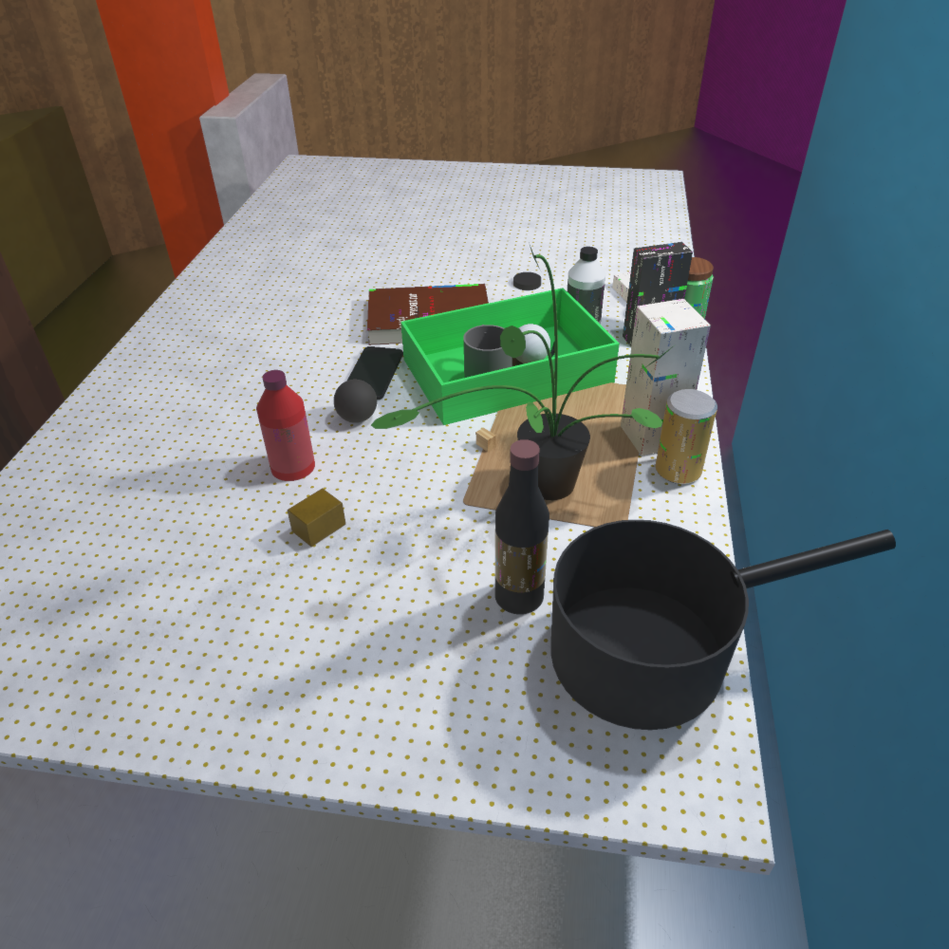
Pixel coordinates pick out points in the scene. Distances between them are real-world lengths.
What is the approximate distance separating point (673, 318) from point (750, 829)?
2.041 ft

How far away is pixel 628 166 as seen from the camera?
4378mm

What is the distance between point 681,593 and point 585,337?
56.2cm

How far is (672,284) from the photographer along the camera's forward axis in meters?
1.32

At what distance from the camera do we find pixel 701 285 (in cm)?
135.2

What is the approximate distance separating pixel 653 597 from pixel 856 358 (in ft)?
2.63

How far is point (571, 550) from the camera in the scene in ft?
2.88

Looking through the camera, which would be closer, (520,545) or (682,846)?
(682,846)

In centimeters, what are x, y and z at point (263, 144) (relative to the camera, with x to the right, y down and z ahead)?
(-65.4, -102.2, 245.2)

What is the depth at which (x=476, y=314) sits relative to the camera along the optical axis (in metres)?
1.36

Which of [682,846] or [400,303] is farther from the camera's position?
[400,303]

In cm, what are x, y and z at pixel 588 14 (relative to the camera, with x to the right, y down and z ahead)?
(59.1, -237.8, 409.4)

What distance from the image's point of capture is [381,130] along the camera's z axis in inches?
153.96

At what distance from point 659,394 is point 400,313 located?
0.54 meters

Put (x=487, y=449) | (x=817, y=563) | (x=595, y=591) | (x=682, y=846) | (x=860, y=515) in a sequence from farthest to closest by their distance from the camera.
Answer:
(x=860, y=515) → (x=487, y=449) → (x=595, y=591) → (x=817, y=563) → (x=682, y=846)

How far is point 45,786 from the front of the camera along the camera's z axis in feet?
5.59

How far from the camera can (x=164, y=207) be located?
8.440 feet
